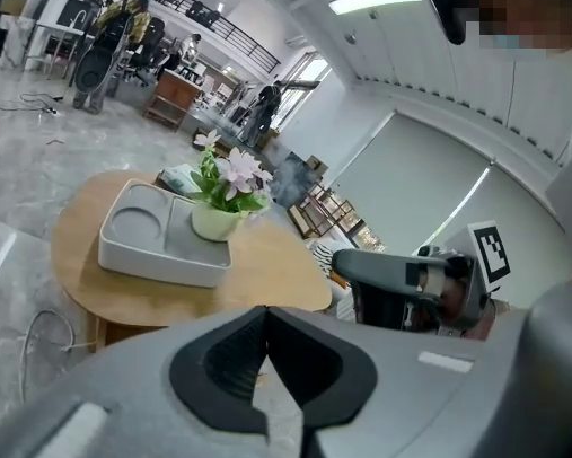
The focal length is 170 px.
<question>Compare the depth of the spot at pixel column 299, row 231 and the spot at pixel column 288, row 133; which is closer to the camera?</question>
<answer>The spot at pixel column 299, row 231 is nearer.</answer>
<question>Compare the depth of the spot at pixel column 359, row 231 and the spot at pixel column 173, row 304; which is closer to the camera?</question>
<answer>The spot at pixel column 173, row 304 is nearer.</answer>
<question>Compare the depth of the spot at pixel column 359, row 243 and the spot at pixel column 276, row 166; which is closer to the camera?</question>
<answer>The spot at pixel column 359, row 243 is nearer.</answer>
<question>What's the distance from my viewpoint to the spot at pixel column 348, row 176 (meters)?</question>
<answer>The camera is 2.71 m from the spot at pixel column 348, row 176.</answer>
